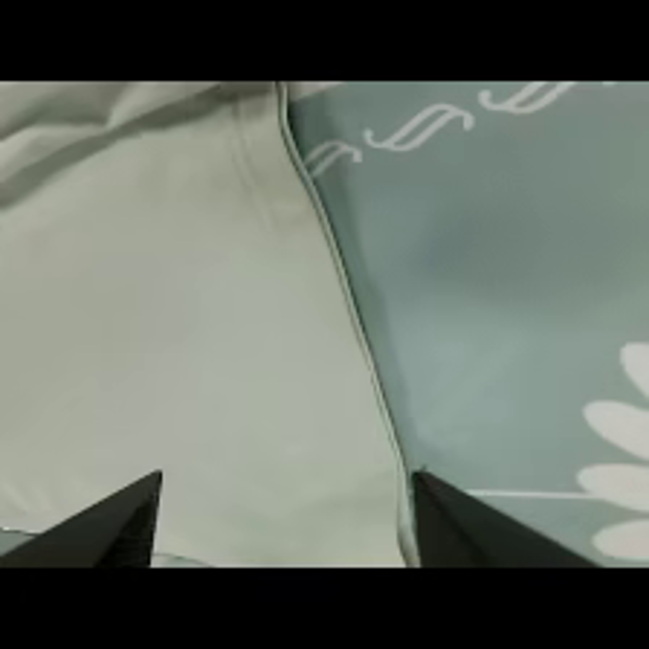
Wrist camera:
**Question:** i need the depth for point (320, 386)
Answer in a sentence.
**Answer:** I'd say 252 mm.

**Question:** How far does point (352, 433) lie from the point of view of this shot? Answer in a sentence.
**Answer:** That's 252 mm.

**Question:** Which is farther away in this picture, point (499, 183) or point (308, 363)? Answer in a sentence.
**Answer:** Point (308, 363), it's more distant.

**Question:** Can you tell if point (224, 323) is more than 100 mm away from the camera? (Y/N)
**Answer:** Y

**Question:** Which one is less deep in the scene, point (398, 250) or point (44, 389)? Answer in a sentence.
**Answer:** Point (398, 250) is nearer.

